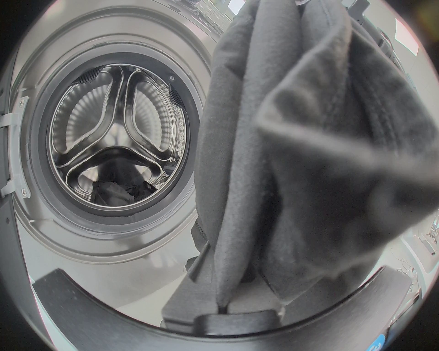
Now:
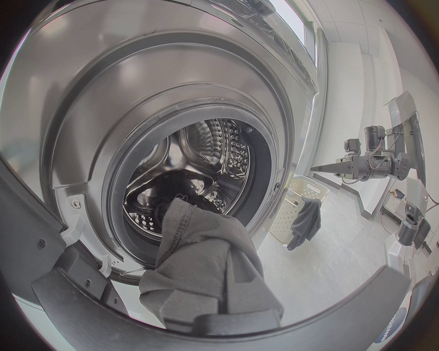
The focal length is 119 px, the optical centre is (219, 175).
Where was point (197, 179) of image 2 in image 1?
[144, 166]
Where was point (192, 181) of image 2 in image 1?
[139, 167]
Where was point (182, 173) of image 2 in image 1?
[126, 154]
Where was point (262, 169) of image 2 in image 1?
[195, 129]
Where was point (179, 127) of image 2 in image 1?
[105, 54]
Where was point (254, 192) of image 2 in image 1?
[190, 158]
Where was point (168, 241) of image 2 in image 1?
on the gripper
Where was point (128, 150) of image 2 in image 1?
moved
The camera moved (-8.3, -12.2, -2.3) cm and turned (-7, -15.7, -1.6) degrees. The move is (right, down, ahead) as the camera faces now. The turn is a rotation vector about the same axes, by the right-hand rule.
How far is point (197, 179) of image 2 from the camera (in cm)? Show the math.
In image 1: (144, 166)
Lens distortion: too large to triangulate
Estimated depth ~ 50.5 cm
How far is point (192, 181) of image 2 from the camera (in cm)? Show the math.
In image 1: (139, 167)
Lens distortion: too large to triangulate
Estimated depth ~ 49.1 cm
